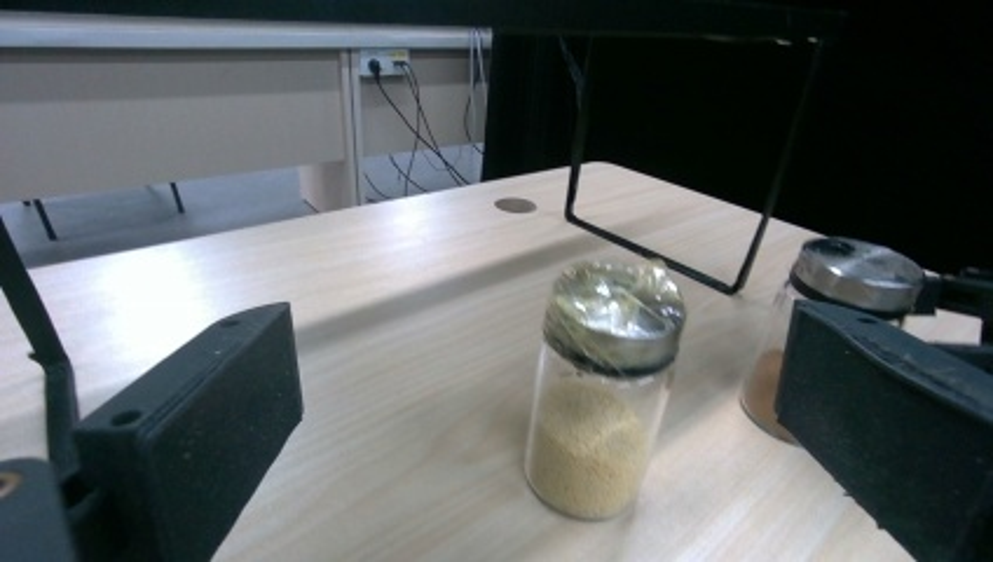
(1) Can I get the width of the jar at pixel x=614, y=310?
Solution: 5 cm wide.
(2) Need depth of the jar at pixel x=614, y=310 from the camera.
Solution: Estimated at 19 cm.
